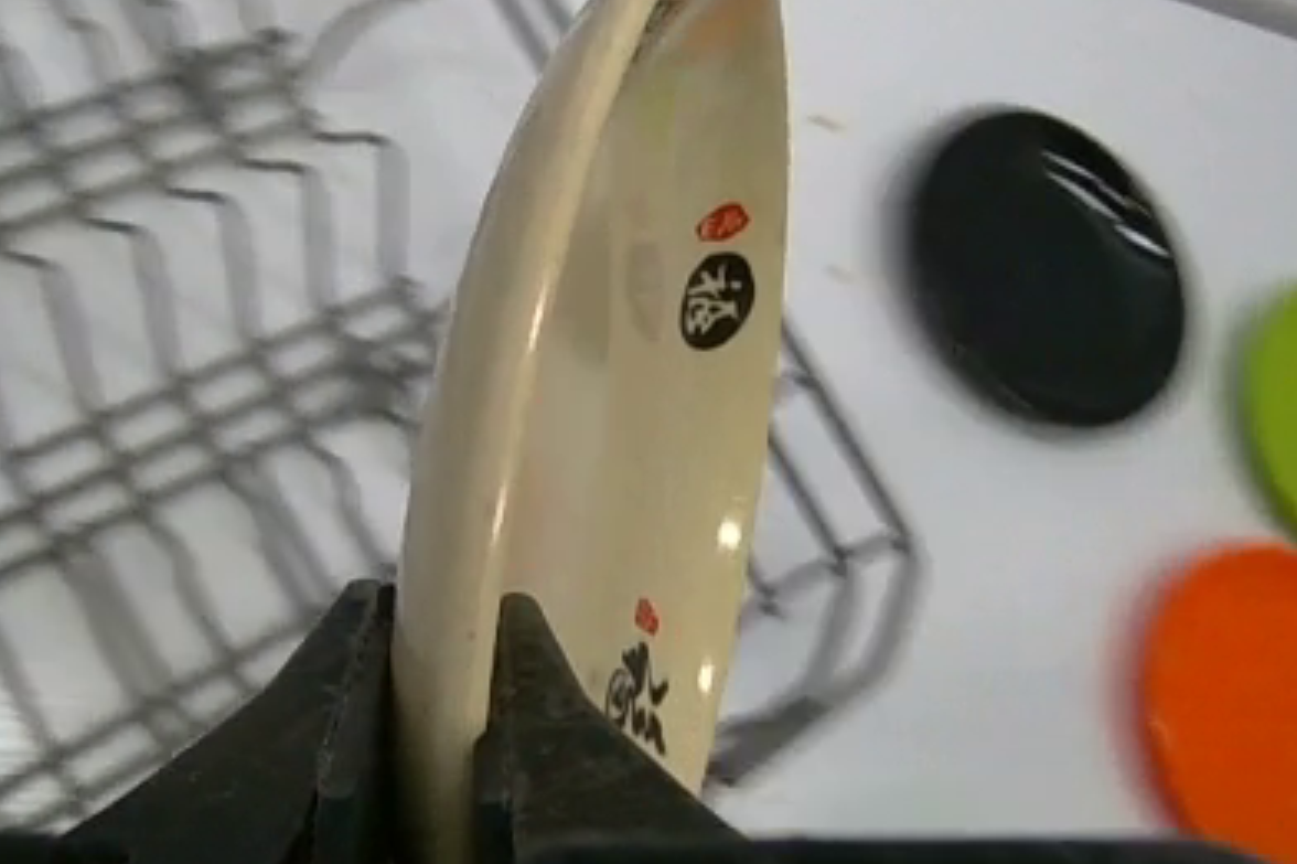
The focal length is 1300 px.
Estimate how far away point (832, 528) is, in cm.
48.8
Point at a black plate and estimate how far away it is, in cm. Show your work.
Position in the image: (1050, 266)
Opposite edges: (923, 154), (1162, 393)
Apparent span = sqrt((1162 - 923)^2 + (393 - 154)^2) = 338 px
Physical span: about 14.5 cm
Distance from the camera = focal length * physical span / apparent span = 1300 * 14.5 / 338 = 55.8 cm
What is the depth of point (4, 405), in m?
0.394
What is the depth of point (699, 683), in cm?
22.1
